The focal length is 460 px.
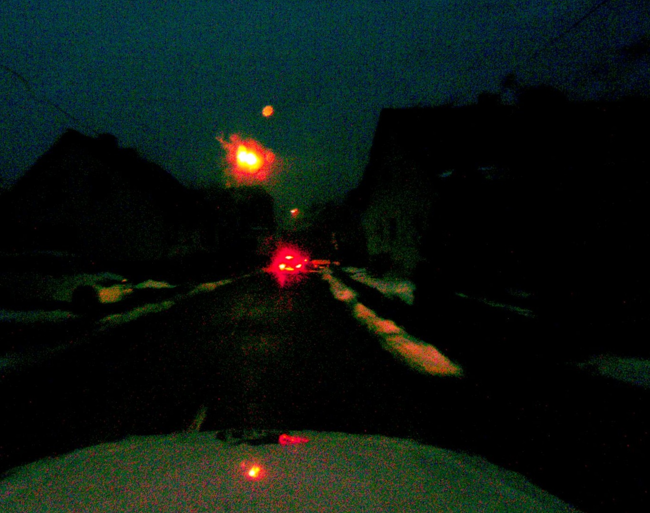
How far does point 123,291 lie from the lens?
41.5 feet

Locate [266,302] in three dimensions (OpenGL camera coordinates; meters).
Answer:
(-1.93, -1.48, -14.54)

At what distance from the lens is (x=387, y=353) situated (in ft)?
23.9

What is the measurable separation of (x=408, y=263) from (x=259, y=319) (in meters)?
14.3

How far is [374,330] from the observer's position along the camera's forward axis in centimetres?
905

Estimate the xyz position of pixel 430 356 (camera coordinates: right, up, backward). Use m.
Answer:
(1.37, -1.32, -6.41)

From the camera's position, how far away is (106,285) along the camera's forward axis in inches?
482

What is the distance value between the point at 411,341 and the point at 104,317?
7.32 meters

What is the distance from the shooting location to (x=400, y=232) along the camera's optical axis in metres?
24.6

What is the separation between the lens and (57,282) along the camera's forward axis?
39.8 feet

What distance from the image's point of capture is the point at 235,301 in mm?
14943

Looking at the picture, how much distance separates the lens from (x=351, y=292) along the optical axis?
16353 mm

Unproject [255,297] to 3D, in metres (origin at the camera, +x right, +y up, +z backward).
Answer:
(-2.52, -1.47, -16.20)

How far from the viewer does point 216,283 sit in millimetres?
23784
